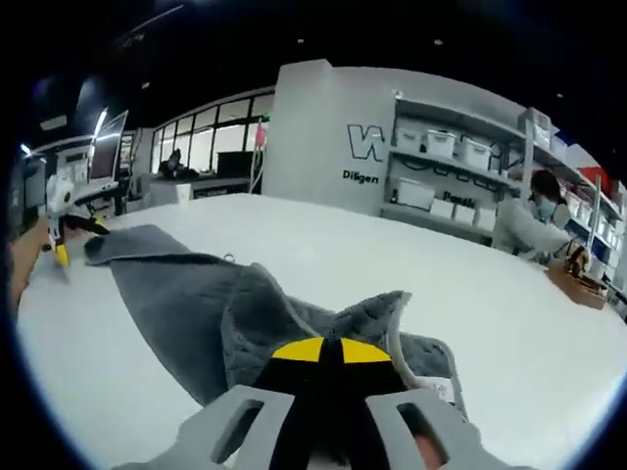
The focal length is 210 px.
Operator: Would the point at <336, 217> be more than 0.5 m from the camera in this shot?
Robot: yes
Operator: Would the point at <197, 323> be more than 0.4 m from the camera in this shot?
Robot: no
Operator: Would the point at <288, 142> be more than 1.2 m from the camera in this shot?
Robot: yes
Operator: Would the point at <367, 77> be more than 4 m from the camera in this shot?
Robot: no
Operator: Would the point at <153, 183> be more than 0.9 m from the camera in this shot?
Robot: yes
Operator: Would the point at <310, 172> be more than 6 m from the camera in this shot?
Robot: no
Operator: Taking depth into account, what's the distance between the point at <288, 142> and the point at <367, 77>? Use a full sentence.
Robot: The point at <367, 77> lies at a distance from the point at <288, 142> of about 1.44 m.
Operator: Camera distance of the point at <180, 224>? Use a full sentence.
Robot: Looking through the camera, the point at <180, 224> is about 0.49 m away.
